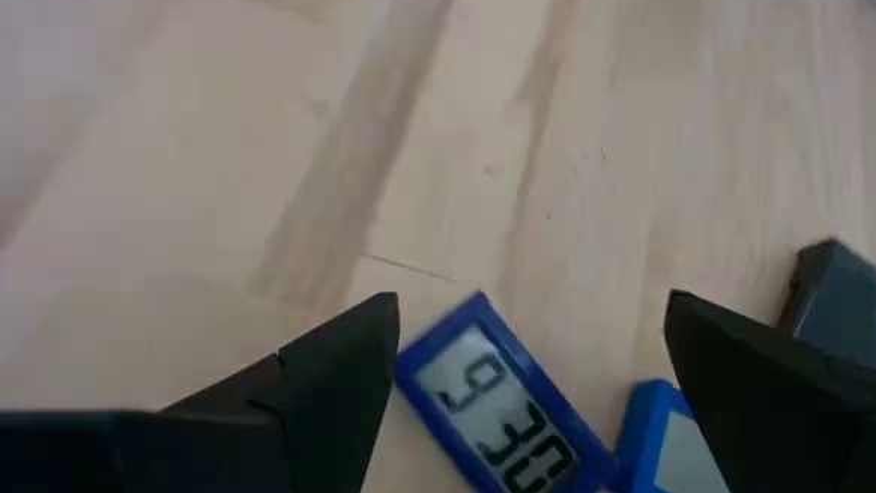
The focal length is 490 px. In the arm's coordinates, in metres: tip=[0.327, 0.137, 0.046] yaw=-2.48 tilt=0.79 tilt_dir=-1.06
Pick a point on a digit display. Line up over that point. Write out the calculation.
Digit display: pixel (481, 405)
Going straight down, the gripper lands at: (500, 341)
Gap right in the image: about -0.005 m
Gap up in the image: about -0.018 m
Image right, in the arm's axes = (cos(yaw), sin(yaw)) = (cos(-2.48), sin(-2.48)) = (-0.789, -0.614)
Image up, in the arm's axes = (-sin(yaw), cos(yaw)) = (0.614, -0.789)
Move = gap right * image right + gap up * image up = -0.005 * (-0.789, -0.614) + (-0.018) * (0.614, -0.789) = (-0.007, 0.017) m
New position = tip + move = (0.327, 0.137) + (-0.007, 0.017) = (0.320, 0.154) m
Distance to move = sqrt((-0.007)^2 + 0.017^2) = 0.018 m
Lined up before the move (within 0.02 m)? 0.018 < 0.02, so yes
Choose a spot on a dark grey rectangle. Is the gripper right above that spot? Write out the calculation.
Dark grey rectangle: pixel (849, 301)
Going straight down, the gripper lands at: (500, 341)
Gap right in the image: about 0.117 m
Gap up in the image: about 0.015 m
Image right, in the arm's axes = (cos(yaw), sin(yaw)) = (cos(-2.48), sin(-2.48)) = (-0.789, -0.614)
Image up, in the arm's axes = (-sin(yaw), cos(yaw)) = (0.614, -0.789)
Move = gap right * image right + gap up * image up = 0.117 * (-0.789, -0.614) + 0.015 * (0.614, -0.789) = (-0.083, -0.084) m
New position = tip + move = (0.327, 0.137) + (-0.083, -0.084) = (0.244, 0.053) m
Distance to move = sqrt((-0.083)^2 + (-0.084)^2) = 0.118 m
Lined up (within 0.02 m)? 0.118 >= 0.02, so no
